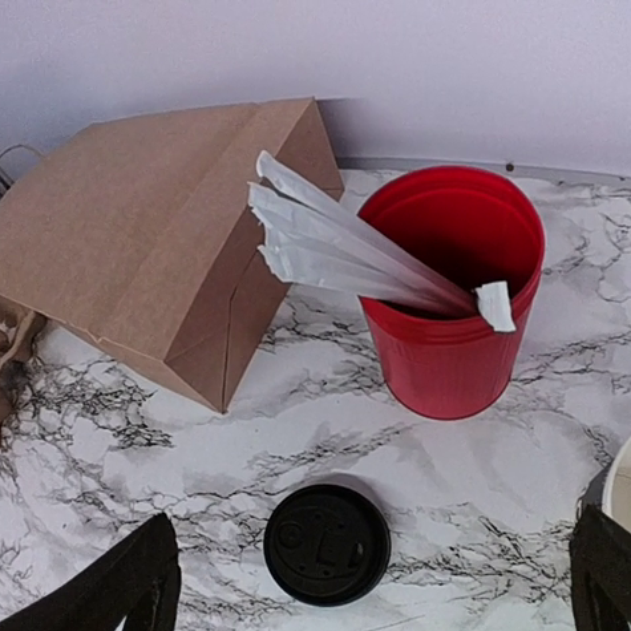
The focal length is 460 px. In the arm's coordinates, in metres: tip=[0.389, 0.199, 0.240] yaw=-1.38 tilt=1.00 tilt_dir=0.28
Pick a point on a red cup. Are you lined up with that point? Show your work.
Red cup: pixel (462, 219)
Going straight down, the gripper lands at: (416, 557)
Offset right in the picture ~ 0.044 m
Offset up in the picture ~ 0.189 m
Picture right, in the arm's axes = (cos(yaw), sin(yaw)) = (cos(-1.38), sin(-1.38)) = (0.190, -0.982)
Picture up, in the arm's axes = (-sin(yaw), cos(yaw)) = (0.982, 0.190)
Move = offset right * picture right + offset up * picture up = 0.044 * (0.190, -0.982) + 0.189 * (0.982, 0.190) = (0.194, -0.007) m
New position = tip + move = (0.389, 0.199) + (0.194, -0.007) = (0.583, 0.192) m
Distance to move = sqrt(0.194**2 + (-0.007)**2) = 0.194 m
Lined up (within 0.02 m)? 0.194 >= 0.02, so no
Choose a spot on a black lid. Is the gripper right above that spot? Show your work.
Black lid: pixel (326, 538)
Going straight down, the gripper lands at: (416, 557)
Offset right in the picture ~ -0.060 m
Offset up in the picture ~ 0.014 m
Picture right, in the arm's axes = (cos(yaw), sin(yaw)) = (cos(-1.38), sin(-1.38)) = (0.190, -0.982)
Picture up, in the arm's axes = (-sin(yaw), cos(yaw)) = (0.982, 0.190)
Move = offset right * picture right + offset up * picture up = -0.060 * (0.190, -0.982) + 0.014 * (0.982, 0.190) = (0.002, 0.062) m
New position = tip + move = (0.389, 0.199) + (0.002, 0.062) = (0.391, 0.261) m
Distance to move = sqrt(0.002**2 + 0.062**2) = 0.062 m
Lined up (within 0.02 m)? 0.062 >= 0.02, so no
